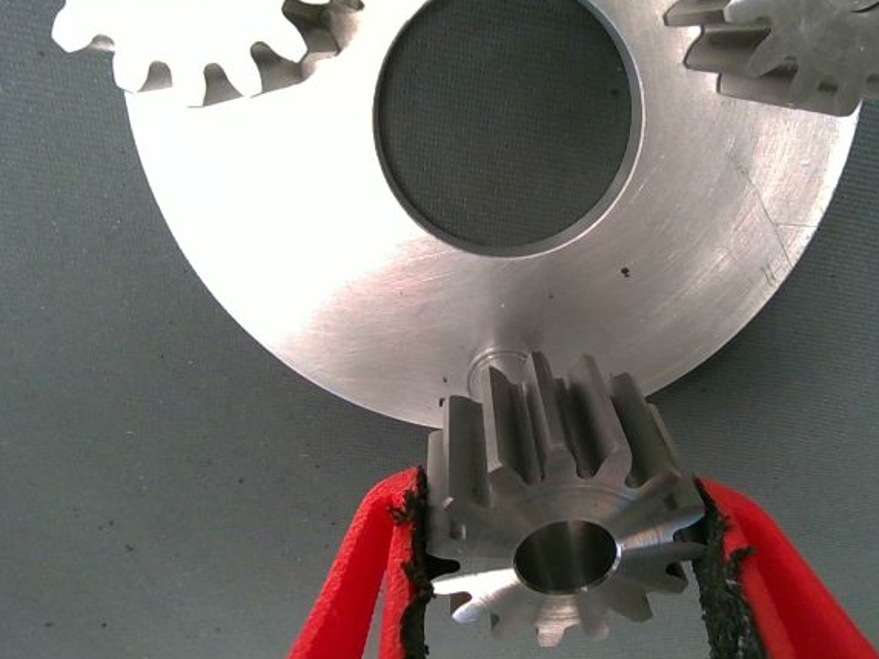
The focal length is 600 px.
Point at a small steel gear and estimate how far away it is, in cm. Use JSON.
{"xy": [564, 506], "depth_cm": 8.2}
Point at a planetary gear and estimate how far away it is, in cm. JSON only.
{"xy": [209, 37], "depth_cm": 7.6}
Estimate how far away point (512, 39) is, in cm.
11.0
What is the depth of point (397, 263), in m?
0.121
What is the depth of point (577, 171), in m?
0.122
